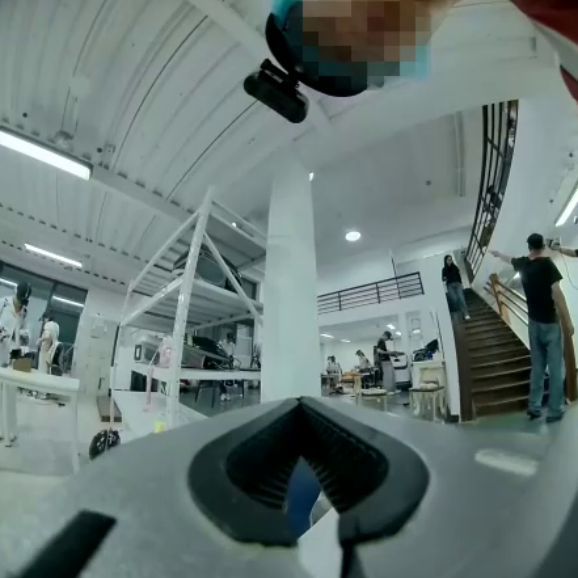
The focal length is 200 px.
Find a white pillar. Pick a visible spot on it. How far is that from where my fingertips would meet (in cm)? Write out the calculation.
Where the fingertips would meet: at (305, 395), depth ≈ 11.0 cm
White pillar: at (291, 328), depth ≈ 97.2 cm
Forward = object depth − fingertip depth = 97.2 − 11.0 = 86.2 cm
Right of the fingertips ≈ -1.2 cm
Down from the fingertips ≈ 6.7 cm
Distance = √(forward² + right² + down²) = √(86.2² + (-1.2)² + 6.7²) = 86.5 cm
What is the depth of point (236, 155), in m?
1.709
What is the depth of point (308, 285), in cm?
111.7
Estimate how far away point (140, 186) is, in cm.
195.8
